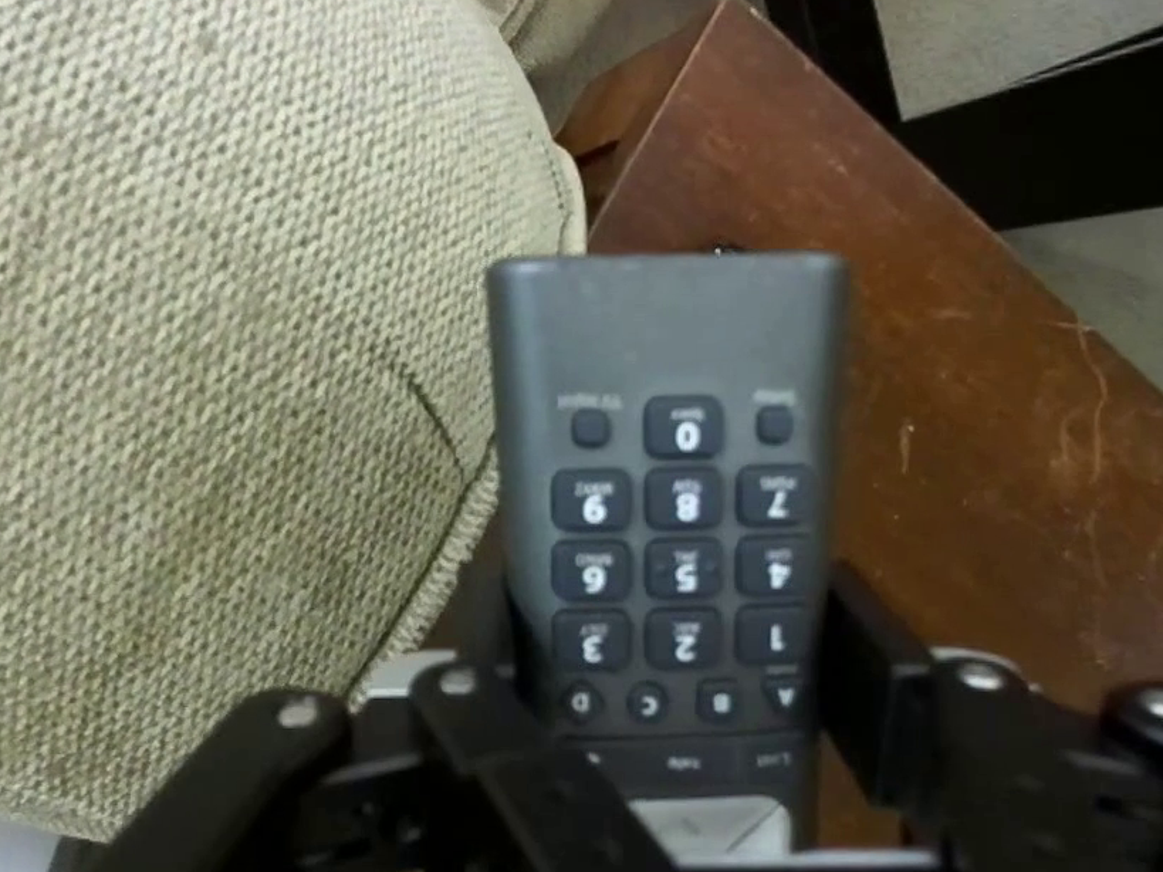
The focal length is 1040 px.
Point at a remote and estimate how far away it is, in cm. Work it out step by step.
Position in the image: (663, 354)
Endpoints: (668, 256), (668, 798)
Apparent size = 798 - 256 = 542 px
Physical size ~ 7.7 cm
Distance from the camera = focal length * physical size / apparent size = 1040 * 7.7 / 542 = 14.8 cm
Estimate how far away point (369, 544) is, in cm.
22.2
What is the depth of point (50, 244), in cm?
18.7
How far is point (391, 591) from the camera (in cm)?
22.8
